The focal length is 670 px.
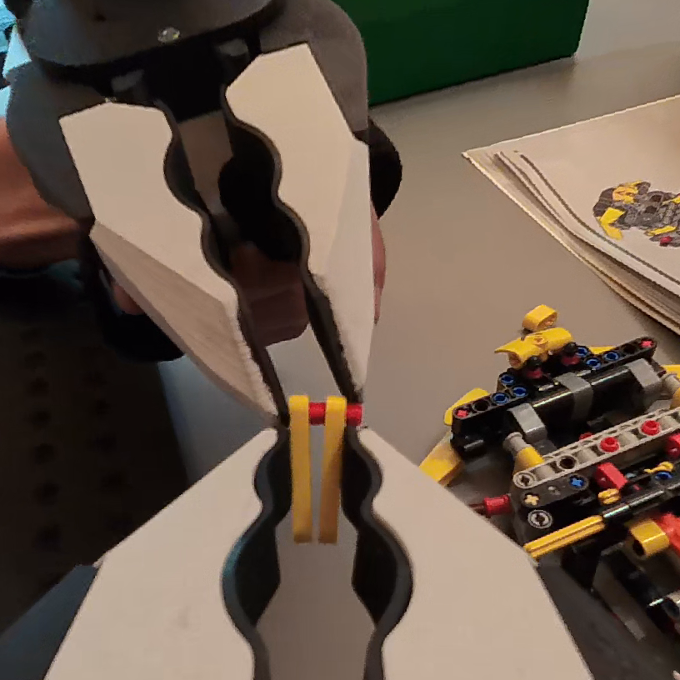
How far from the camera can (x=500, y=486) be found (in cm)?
24.8

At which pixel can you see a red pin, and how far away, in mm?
(355, 414), 139 mm

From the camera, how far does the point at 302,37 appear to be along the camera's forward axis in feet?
0.66

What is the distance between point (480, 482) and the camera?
0.25m

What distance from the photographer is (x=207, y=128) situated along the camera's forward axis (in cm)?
21.3

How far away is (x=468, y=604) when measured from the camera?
0.271 ft

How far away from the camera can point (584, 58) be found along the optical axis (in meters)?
0.57
